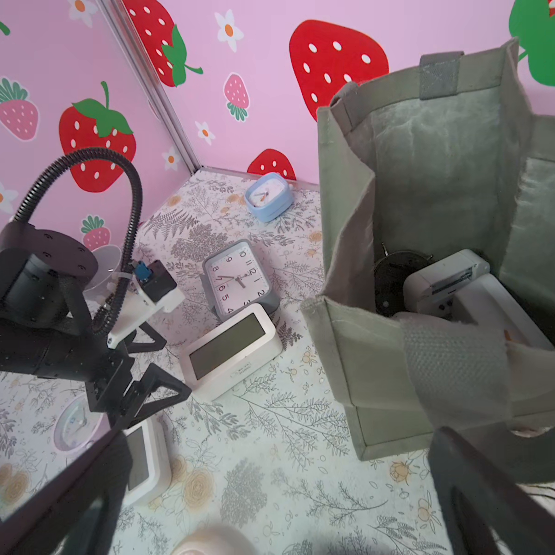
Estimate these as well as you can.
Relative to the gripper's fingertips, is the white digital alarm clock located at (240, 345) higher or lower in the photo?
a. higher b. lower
a
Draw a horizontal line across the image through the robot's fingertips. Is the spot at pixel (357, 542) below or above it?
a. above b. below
b
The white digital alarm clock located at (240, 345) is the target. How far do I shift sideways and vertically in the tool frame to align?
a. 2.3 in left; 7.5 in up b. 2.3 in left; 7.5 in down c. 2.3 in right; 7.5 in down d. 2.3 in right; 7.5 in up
b
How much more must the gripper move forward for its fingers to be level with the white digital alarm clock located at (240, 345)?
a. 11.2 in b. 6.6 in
a
